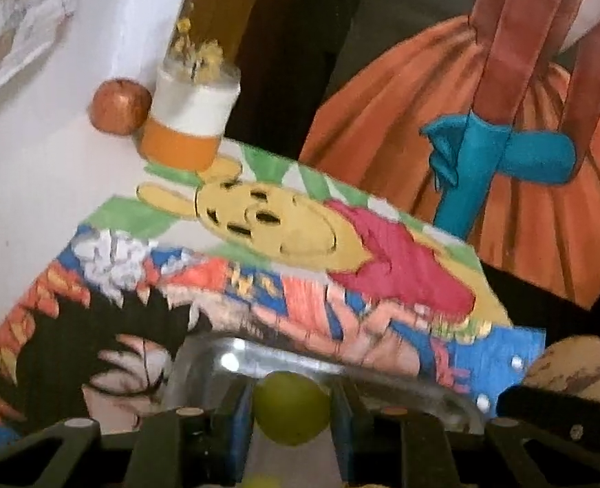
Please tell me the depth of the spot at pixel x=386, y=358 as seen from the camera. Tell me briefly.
It's roughly 34.1 cm from the lens.
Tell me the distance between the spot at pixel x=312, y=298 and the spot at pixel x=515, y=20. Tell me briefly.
About 56.0 cm.
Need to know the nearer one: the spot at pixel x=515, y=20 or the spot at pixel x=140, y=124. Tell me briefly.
Looks like the spot at pixel x=140, y=124.
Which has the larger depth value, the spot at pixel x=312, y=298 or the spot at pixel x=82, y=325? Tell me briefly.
The spot at pixel x=312, y=298 is farther.
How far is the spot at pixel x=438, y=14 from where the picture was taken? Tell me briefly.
About 67.0 cm from the camera.
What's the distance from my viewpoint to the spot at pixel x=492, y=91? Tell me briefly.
I'd estimate 70.4 cm.
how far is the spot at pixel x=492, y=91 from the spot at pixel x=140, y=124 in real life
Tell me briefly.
roughly 50.4 cm
